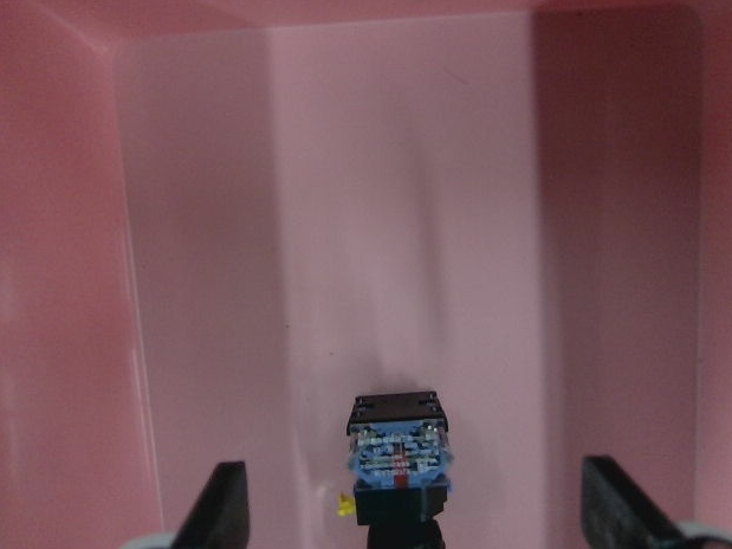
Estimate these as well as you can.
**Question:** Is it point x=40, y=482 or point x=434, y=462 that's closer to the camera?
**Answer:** Point x=40, y=482

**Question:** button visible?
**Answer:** Yes

